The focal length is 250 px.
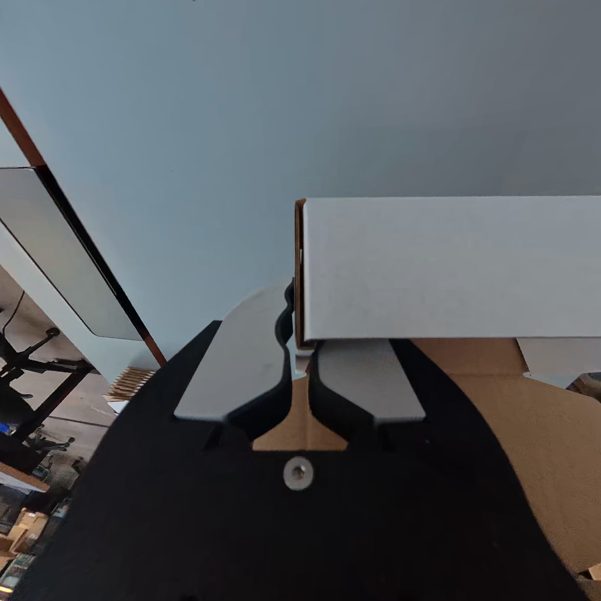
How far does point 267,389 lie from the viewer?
6.9cm

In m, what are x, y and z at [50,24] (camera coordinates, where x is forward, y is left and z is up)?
(0.181, 0.179, 0.198)

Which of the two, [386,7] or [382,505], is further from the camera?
[386,7]

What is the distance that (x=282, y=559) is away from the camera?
0.039m

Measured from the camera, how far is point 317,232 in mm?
81

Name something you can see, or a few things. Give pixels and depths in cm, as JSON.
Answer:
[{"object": "box", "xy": [455, 269], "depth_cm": 7.5}, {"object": "grey table", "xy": [292, 97], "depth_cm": 18.4}]

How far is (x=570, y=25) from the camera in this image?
0.468 feet

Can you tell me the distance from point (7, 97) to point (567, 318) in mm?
408

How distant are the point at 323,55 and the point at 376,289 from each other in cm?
18.6

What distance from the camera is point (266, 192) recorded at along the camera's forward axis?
230mm

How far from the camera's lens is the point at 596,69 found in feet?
0.495

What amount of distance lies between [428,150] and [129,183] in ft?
0.884

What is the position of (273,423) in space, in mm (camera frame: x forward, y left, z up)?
(74, 8, -36)

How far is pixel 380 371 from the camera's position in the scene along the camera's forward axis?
2.94 inches

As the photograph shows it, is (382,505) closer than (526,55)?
Yes

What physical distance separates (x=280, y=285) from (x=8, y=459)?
7.210 ft

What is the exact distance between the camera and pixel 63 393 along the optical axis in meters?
1.849
